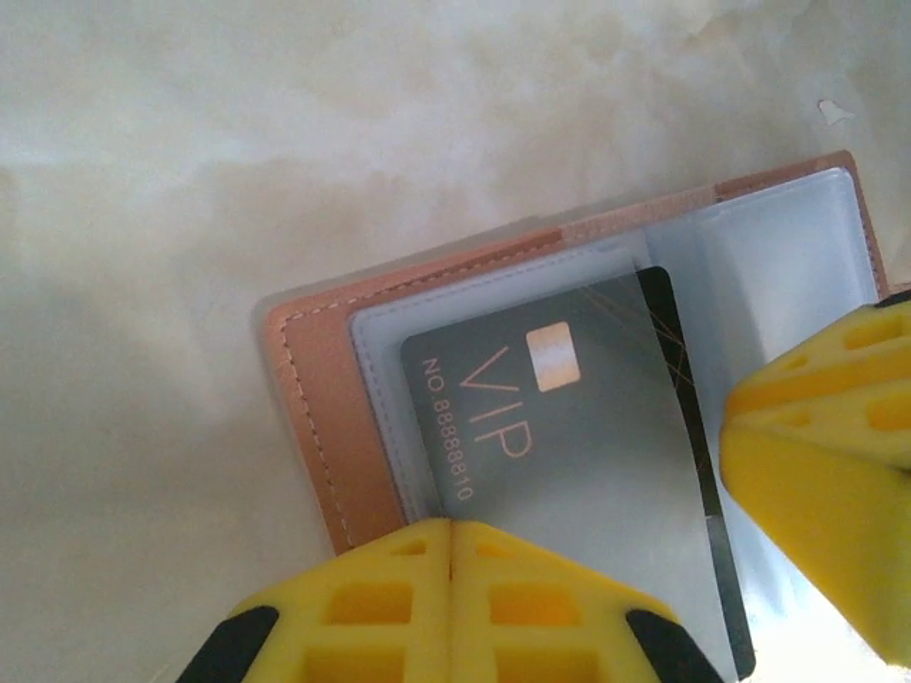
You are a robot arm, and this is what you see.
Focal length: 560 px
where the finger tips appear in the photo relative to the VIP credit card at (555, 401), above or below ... below
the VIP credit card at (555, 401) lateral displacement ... 1.9 centimeters right
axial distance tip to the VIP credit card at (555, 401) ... 1.9 centimeters
